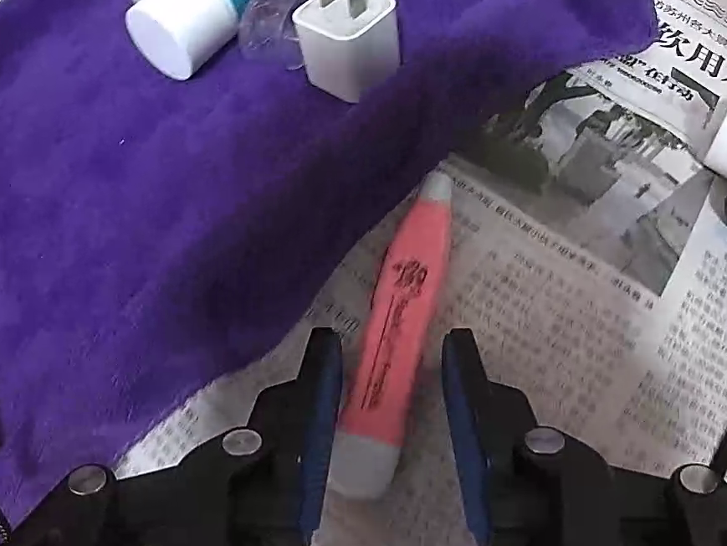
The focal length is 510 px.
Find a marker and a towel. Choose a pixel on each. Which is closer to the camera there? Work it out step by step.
Marker: at (368, 442), depth: about 11.1 cm
Towel: at (136, 230), depth: about 14.8 cm
Depths: 11.1 < 14.8
Closer: marker
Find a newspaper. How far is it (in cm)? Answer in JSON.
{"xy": [606, 291], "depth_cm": 13.3}
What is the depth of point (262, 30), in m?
0.162
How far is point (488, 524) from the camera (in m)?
0.065
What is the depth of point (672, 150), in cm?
15.5
